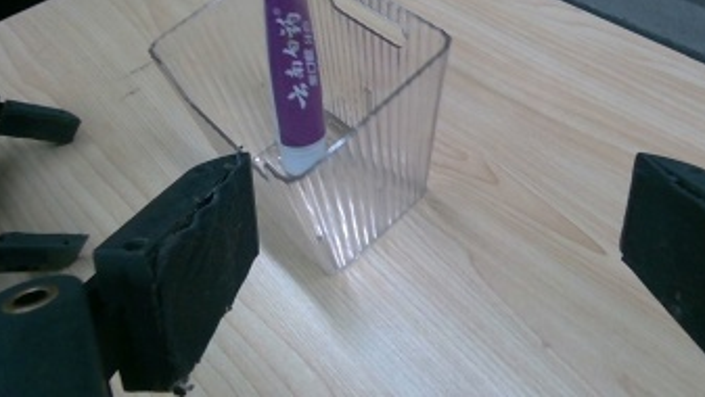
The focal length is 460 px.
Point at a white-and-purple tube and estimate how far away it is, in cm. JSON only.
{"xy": [296, 78], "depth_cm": 23.5}
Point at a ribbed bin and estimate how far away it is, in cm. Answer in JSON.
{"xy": [335, 205], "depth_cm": 20.0}
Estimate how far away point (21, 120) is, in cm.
27.9
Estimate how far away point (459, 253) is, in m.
0.253
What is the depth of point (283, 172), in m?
0.285
